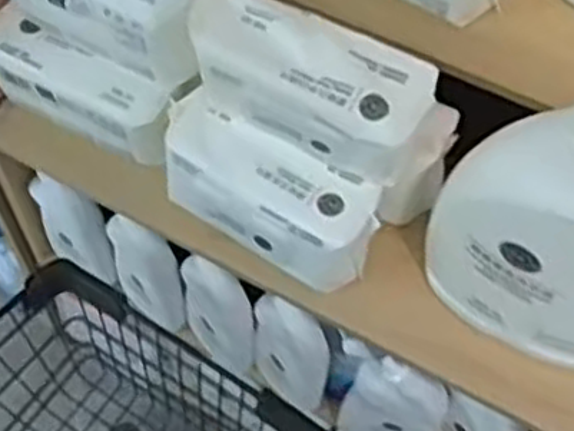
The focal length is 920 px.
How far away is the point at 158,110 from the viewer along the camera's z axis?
79.4cm

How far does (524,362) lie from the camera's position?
809mm

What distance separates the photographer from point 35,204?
101.7 cm

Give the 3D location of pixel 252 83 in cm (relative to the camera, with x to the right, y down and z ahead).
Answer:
(-2.6, -9.9, 69.4)

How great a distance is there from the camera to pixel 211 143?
2.530ft

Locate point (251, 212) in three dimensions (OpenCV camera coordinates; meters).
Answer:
(-0.030, -0.003, 0.765)

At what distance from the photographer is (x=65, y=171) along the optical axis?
88.4 centimetres

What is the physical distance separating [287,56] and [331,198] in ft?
0.415

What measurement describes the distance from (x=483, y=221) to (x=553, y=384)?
188 mm

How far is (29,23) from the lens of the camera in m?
0.820

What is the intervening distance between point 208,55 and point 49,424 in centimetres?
50.9

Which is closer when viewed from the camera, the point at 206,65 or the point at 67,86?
the point at 206,65

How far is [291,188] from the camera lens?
761 millimetres

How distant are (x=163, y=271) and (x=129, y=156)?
6.63 inches

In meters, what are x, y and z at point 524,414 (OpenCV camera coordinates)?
(0.190, 0.159, 0.795)

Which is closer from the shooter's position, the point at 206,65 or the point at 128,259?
the point at 206,65

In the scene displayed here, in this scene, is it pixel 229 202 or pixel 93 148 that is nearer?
pixel 229 202

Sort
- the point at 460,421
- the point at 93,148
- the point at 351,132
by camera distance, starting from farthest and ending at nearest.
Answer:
the point at 460,421 > the point at 93,148 > the point at 351,132

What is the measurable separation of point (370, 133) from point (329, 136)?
0.144 ft

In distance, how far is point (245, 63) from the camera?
2.278ft

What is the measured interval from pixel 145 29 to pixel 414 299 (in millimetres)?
332

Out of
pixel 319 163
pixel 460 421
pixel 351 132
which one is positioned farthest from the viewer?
pixel 460 421

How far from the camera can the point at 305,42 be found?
696mm
